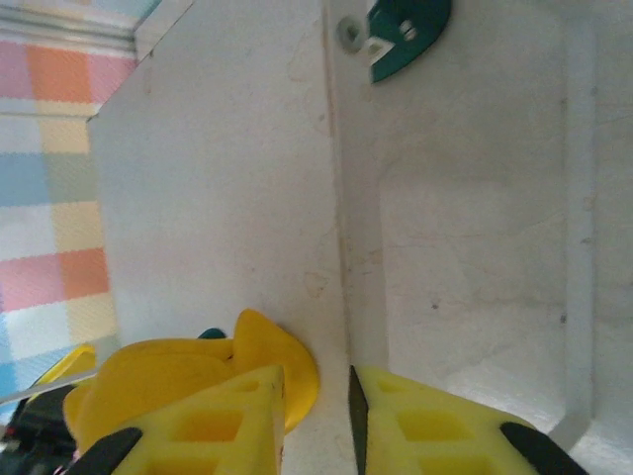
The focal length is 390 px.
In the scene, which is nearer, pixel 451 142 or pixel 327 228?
pixel 327 228

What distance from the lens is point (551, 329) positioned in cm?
21.1

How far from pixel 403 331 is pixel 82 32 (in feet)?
2.372

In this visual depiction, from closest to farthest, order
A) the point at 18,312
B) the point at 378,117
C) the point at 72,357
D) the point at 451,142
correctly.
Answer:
the point at 451,142
the point at 378,117
the point at 72,357
the point at 18,312

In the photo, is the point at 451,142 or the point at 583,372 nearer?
the point at 583,372

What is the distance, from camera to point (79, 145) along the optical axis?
2.272 feet

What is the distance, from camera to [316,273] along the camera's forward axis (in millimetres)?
99

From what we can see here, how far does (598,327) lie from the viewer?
19.3cm

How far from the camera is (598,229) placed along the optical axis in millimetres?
187

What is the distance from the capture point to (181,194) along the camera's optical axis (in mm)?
165

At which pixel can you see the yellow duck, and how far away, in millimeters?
(198, 376), 105 millimeters

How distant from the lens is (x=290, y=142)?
0.099 metres

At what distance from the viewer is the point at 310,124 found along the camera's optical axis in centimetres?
9.2

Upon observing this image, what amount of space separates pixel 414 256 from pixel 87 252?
0.658m

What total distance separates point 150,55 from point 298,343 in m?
0.143

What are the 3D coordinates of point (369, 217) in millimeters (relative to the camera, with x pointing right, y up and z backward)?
(14, 5, -93)

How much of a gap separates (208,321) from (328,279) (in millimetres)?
87

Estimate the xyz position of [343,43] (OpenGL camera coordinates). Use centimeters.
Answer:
(0.7, 4.4, -8.6)
